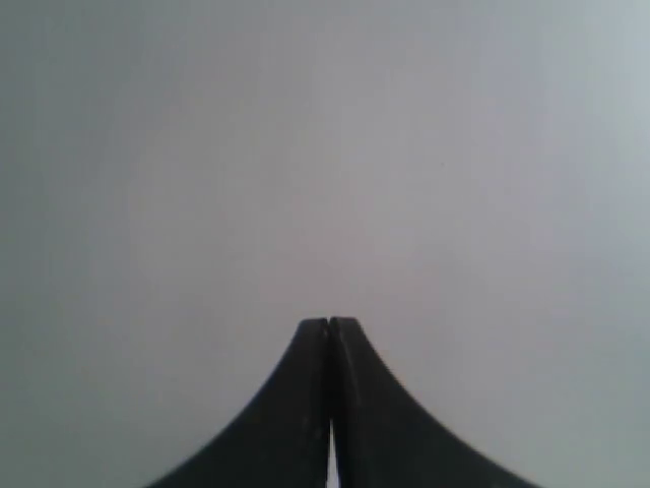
I want to know how far the surface at <623, 95> is from the surface at <268, 256>. (Unit: meters)
About 0.285 m.
Quick check: how far is the surface at <109, 130> from the surface at <388, 135> (meters)?
About 0.195 m.
Estimate the distance from the camera to the surface at <268, 256>. (Unit: meters)
About 0.352 m.
Between the surface at <109, 130> and the surface at <399, 395>, which is nearer the lens?
The surface at <399, 395>.
Measure the straight-line distance from the surface at <296, 83> to the surface at <27, 184>. (Unit: meters)
About 0.197 m.
Looking at this photo, what's the depth of the surface at <296, 83> (meters)?
About 0.356 m.
What's the depth to the surface at <623, 95> (meters)?
About 0.372 m.
